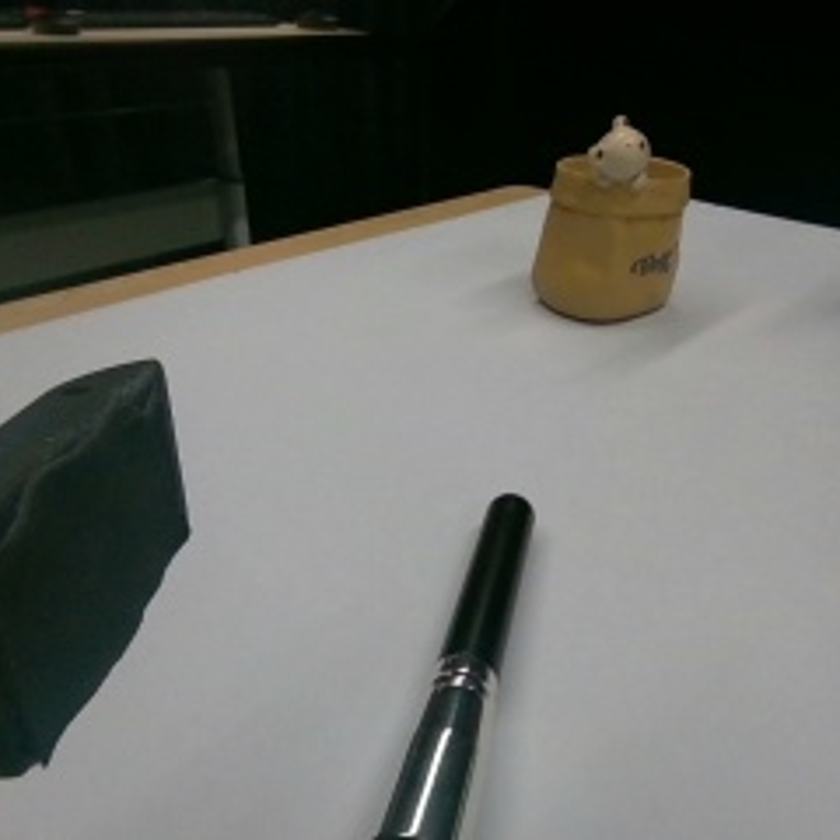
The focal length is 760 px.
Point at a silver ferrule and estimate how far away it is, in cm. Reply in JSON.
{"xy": [432, 803], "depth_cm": 15.5}
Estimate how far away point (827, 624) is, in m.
0.228
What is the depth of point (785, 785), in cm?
18.0
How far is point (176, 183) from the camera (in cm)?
184.9
